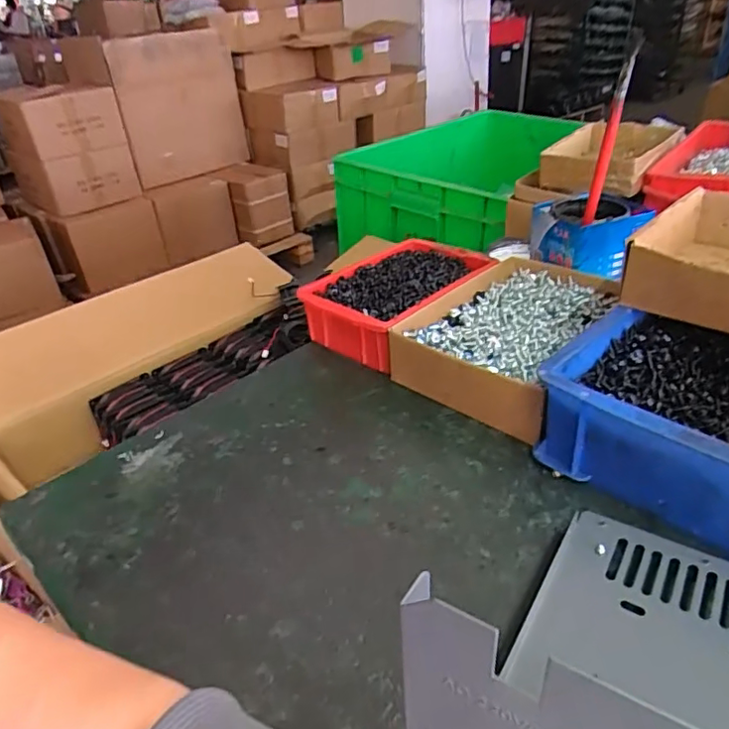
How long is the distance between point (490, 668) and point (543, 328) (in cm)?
46.6

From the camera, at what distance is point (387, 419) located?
50.2 centimetres

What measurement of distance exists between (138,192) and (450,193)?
1.709m

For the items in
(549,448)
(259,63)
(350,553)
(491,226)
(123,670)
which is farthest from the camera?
(259,63)

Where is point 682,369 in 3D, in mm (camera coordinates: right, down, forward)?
(251, 4, 454)

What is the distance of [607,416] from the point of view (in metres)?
0.382

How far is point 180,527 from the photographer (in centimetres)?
41.5

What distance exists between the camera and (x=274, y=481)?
45.0 centimetres

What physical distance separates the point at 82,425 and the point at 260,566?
553 mm

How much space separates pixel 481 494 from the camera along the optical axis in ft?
1.380

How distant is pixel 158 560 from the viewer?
0.390 meters

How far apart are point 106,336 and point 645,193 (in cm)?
79.3

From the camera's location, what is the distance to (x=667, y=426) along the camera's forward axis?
35.0 centimetres

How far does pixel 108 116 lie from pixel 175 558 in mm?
2208

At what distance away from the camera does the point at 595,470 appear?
1.349 feet

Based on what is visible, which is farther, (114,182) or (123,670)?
(114,182)

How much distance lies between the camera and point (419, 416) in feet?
1.655

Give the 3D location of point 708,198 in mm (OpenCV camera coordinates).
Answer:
(329, -158, 551)

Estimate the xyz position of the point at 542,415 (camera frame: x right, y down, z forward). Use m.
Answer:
(0.135, 0.039, 0.438)

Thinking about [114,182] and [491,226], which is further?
[114,182]

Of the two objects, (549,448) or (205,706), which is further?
(549,448)

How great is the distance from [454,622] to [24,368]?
887mm

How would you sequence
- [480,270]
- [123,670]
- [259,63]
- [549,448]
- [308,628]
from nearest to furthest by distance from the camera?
[123,670]
[308,628]
[549,448]
[480,270]
[259,63]
